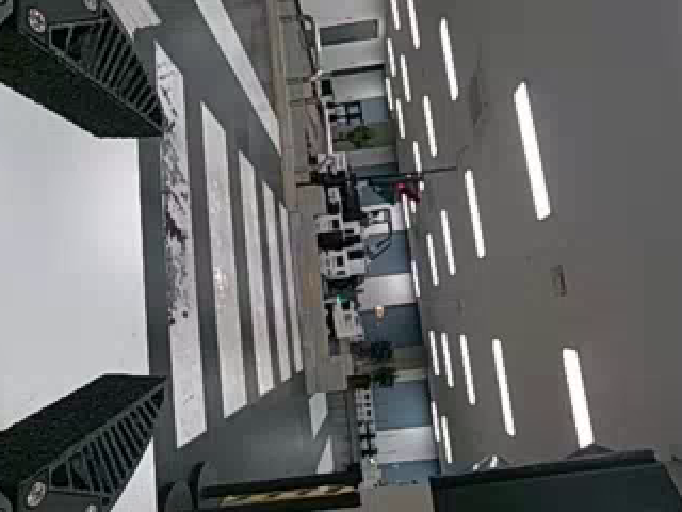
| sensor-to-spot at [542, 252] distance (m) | 4.35 |
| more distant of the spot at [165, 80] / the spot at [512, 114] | spot at [512, 114] |
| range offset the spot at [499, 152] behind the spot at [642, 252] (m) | 2.53 |
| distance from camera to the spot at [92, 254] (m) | 0.52 |
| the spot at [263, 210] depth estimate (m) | 5.10 |
